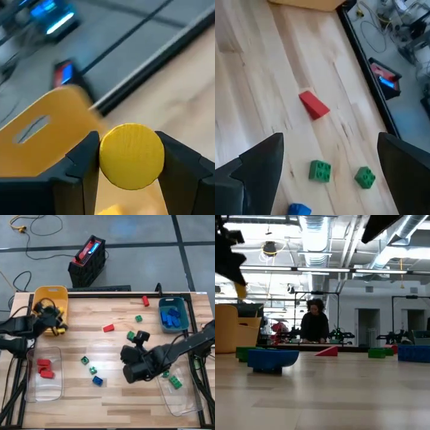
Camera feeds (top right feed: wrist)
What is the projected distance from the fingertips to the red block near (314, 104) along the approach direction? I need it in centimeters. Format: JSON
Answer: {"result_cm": 27.1}
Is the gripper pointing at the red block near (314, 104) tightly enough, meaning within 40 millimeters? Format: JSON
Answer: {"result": false}
